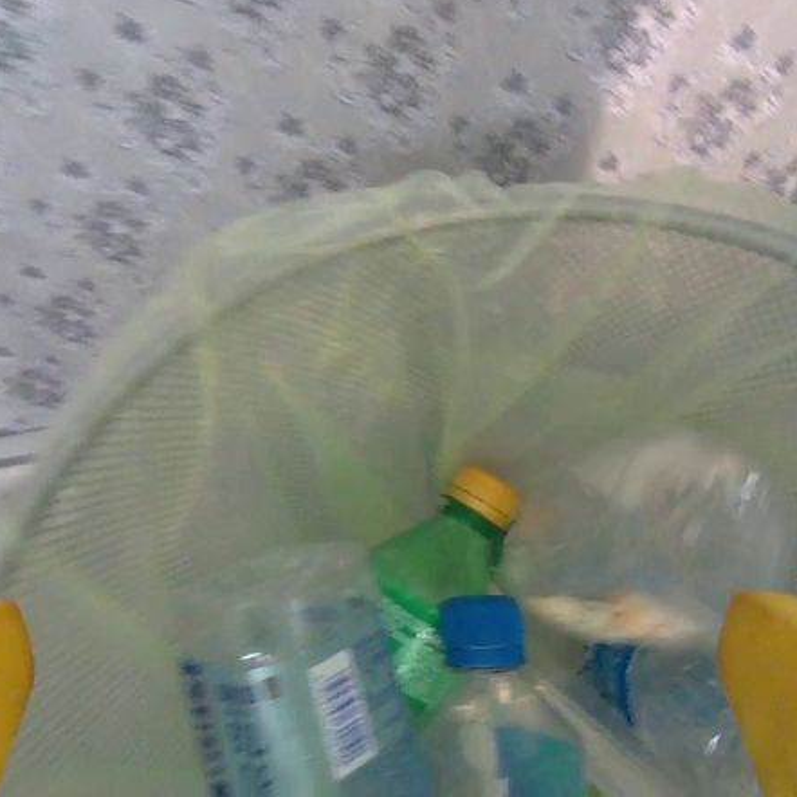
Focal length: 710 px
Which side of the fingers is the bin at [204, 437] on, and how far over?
left 2.0 inches
